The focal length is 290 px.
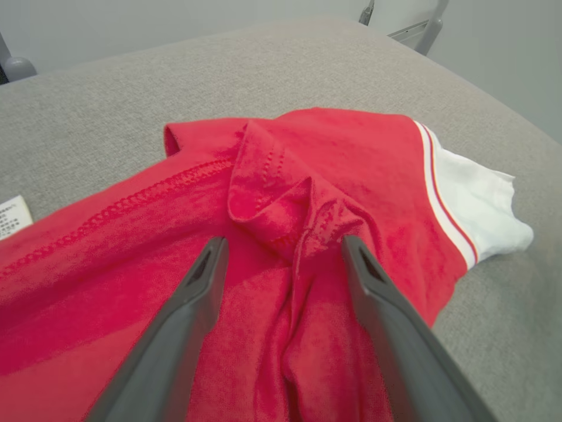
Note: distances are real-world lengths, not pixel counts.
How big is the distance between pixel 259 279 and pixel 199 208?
3.7 centimetres

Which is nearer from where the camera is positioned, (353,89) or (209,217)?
(209,217)

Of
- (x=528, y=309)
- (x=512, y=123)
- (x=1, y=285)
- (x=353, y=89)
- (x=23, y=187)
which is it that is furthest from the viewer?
(x=512, y=123)

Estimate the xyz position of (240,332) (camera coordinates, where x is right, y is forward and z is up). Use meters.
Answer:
(-0.015, 0.102, -0.044)

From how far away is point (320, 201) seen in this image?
0.112 metres

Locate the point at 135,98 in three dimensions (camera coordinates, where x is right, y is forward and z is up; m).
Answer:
(-0.119, 0.241, 0.093)

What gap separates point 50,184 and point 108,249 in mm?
105

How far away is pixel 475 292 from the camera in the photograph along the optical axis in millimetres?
190

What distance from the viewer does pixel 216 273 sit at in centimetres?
9.0

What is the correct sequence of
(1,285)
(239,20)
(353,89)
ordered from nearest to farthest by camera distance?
(1,285), (353,89), (239,20)

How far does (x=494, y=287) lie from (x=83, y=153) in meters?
0.299

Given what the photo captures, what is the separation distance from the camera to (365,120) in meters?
0.208

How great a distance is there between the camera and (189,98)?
25.0 cm

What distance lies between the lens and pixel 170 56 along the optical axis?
30.7cm

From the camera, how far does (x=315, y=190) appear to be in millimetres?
113

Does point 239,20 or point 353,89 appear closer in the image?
point 353,89

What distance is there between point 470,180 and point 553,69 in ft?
3.015

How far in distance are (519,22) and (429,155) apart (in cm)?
96.1

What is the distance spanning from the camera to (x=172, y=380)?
5.9cm

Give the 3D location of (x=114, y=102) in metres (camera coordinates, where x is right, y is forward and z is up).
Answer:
(-0.132, 0.232, 0.086)

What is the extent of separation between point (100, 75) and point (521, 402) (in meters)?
0.397

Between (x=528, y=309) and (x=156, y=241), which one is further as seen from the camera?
(x=528, y=309)

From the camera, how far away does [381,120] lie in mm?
215
